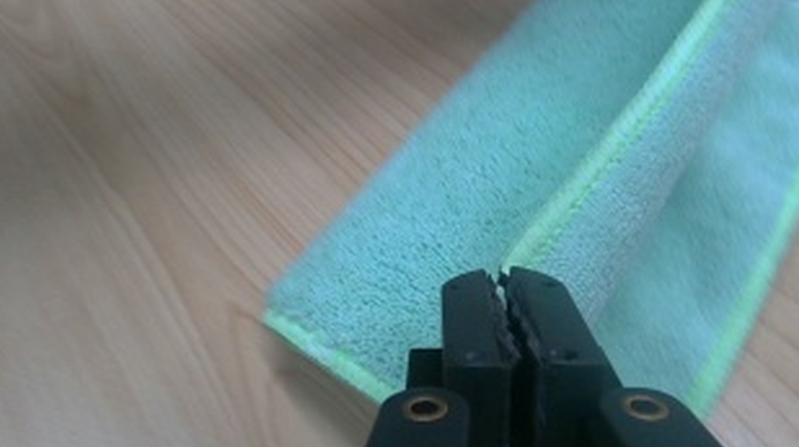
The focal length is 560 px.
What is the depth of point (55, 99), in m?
0.25
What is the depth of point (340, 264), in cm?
19.2
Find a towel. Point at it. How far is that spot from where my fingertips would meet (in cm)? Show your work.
Where the fingertips would meet: at (493, 316), depth ~ 11.2 cm
Towel: at (608, 166), depth ~ 15.7 cm
Forward = object depth - fingertip depth = 15.7 - 11.2 = 4.5 cm
Right of the fingertips ~ 3.6 cm
Down from the fingertips ~ -3.9 cm
Straight-line distance = sqrt(forward**2 + right**2 + down**2) = sqrt(4.5**2 + 3.6**2 + (-3.9)**2) = 7.0 cm
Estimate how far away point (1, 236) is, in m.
0.21
